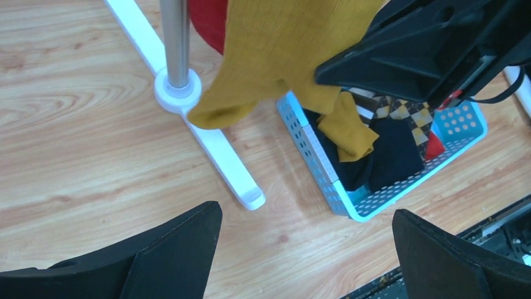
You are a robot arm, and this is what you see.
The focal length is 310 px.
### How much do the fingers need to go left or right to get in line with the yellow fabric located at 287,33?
That's 1.2 centimetres to the left.

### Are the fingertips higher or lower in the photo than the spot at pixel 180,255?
The fingertips are higher in the photo.

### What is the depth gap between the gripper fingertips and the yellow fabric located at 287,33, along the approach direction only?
10.0 centimetres or so.

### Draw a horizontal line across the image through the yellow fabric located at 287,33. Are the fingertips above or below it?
The fingertips appear below the yellow fabric located at 287,33 in the image.

